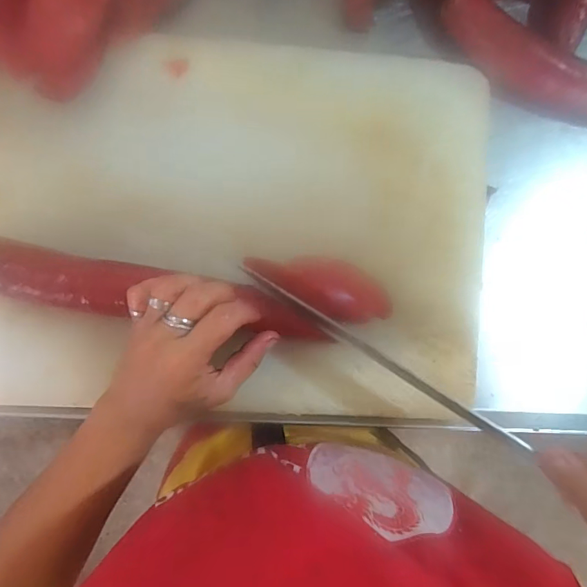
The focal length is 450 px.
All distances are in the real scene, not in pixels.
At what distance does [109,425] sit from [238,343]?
10.8cm

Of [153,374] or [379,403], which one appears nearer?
[153,374]

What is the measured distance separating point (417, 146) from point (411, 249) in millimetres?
83

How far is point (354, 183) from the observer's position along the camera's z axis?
0.378 meters

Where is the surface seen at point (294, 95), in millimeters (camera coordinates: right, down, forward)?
(1, -159, 394)

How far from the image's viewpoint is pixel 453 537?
226 mm

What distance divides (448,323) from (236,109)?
0.818 feet

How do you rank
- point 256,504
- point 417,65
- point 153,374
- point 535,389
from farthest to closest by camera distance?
1. point 535,389
2. point 417,65
3. point 153,374
4. point 256,504

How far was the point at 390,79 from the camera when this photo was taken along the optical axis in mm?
394

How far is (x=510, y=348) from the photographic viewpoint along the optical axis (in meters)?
0.643

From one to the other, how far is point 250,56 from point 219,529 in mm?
365

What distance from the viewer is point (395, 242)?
14.74 inches

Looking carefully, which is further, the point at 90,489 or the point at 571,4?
the point at 571,4

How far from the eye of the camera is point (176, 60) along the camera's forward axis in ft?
1.266

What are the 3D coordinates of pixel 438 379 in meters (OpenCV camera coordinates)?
(0.122, 0.074, 0.369)

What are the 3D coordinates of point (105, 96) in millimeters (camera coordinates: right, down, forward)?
(-145, -148, 368)

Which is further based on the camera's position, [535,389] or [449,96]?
[535,389]

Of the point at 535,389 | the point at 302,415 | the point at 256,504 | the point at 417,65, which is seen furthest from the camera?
the point at 535,389

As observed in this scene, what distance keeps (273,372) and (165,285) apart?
0.117 metres

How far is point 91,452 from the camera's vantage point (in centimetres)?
30.1

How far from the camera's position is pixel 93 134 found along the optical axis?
1.204 feet

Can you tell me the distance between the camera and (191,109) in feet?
1.249

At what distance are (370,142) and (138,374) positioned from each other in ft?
0.848
